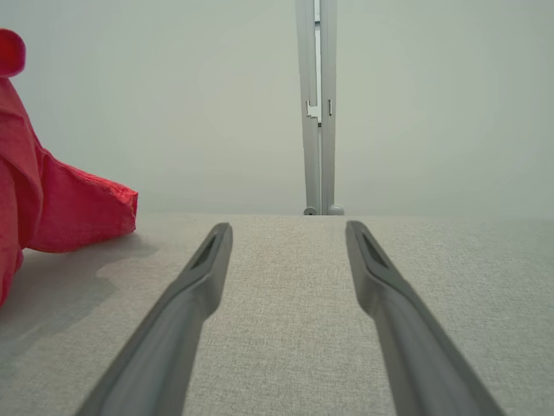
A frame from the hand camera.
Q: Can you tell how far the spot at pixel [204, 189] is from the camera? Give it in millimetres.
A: The depth is 788 millimetres.
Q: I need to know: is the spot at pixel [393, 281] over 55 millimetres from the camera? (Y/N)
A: Y.
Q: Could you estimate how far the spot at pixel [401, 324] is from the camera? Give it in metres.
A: Estimated at 0.068 metres.
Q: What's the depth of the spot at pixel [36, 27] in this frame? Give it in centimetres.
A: Depth: 68.0 centimetres.
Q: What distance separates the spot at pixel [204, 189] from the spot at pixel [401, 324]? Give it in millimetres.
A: 759 millimetres
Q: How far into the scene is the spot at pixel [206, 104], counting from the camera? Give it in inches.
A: It's about 26.9 inches away.
